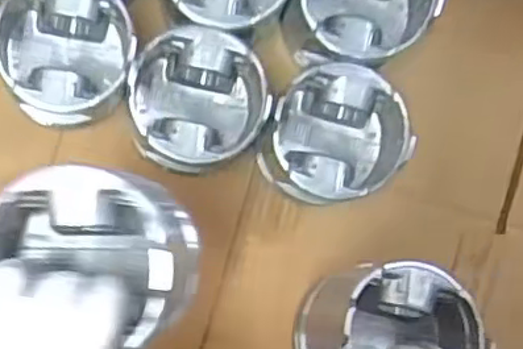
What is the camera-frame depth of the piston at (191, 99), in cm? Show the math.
Edges: (194, 25), (194, 173)
Physical span across the view: about 11.3 cm
Apparent span = 173 - 25 = 148 px
Focal length: about 750 px
Distance = focal length * physical span / apparent span = 750 * 11.3 / 148 = 57.3 cm
